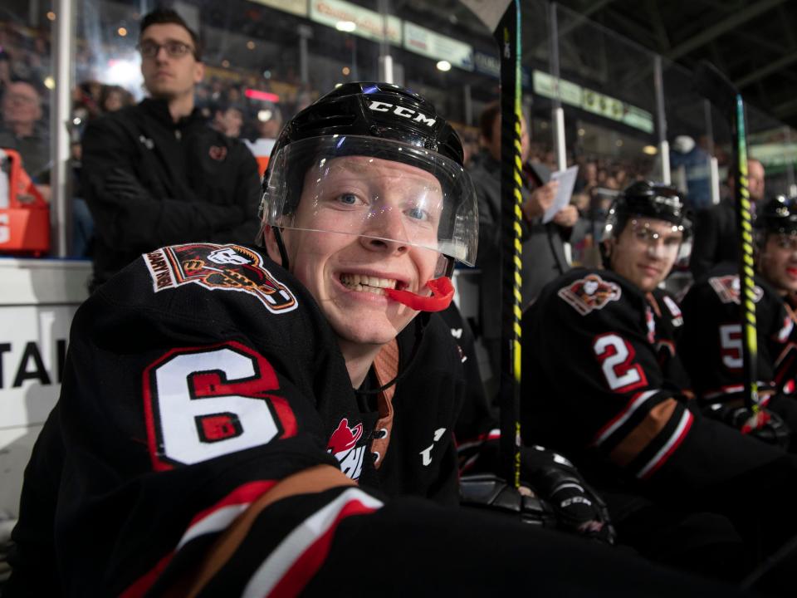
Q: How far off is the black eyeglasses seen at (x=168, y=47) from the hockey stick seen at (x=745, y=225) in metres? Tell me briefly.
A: Straight line: 1.40 metres.
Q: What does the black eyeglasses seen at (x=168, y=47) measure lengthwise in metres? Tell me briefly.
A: I'd say 0.12 metres.
